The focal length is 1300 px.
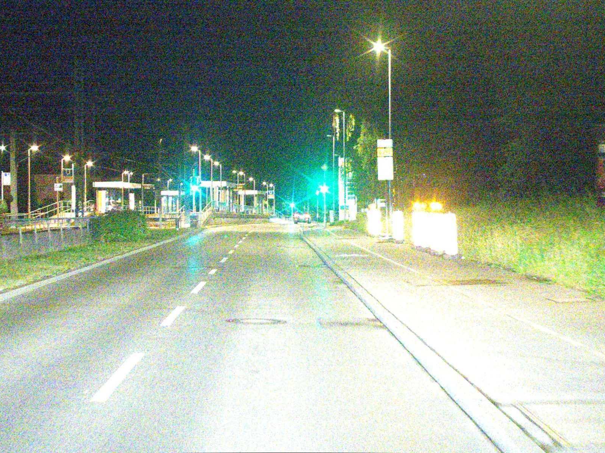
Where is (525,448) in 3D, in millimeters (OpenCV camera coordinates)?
(1342, 1332, 7841)

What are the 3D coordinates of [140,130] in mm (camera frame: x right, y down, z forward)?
(-9393, -5547, 74701)

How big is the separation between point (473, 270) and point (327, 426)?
18.4 metres

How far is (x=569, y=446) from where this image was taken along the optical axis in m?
7.78

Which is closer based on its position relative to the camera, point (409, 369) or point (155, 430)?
point (155, 430)

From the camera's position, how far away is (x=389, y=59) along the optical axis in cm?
6760

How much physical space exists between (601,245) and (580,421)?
1562 centimetres

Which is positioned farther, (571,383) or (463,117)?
(463,117)

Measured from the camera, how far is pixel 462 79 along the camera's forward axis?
7187 cm

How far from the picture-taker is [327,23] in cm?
7059

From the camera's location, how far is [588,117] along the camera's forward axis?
47.5m

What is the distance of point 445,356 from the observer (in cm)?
1249

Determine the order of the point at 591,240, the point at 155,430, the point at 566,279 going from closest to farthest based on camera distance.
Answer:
the point at 155,430 → the point at 566,279 → the point at 591,240

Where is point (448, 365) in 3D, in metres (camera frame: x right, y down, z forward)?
(1.31, 1.25, 11.70)

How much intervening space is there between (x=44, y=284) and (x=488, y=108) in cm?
5104

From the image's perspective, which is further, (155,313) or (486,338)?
(155,313)

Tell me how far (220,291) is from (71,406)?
12.7 metres

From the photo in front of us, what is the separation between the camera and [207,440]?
8.38 meters

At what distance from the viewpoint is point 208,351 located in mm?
13278

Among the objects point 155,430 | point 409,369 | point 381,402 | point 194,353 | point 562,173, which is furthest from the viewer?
point 562,173

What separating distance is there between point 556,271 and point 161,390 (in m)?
13.9

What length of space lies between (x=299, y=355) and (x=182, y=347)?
134 centimetres

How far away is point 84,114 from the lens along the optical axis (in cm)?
4281
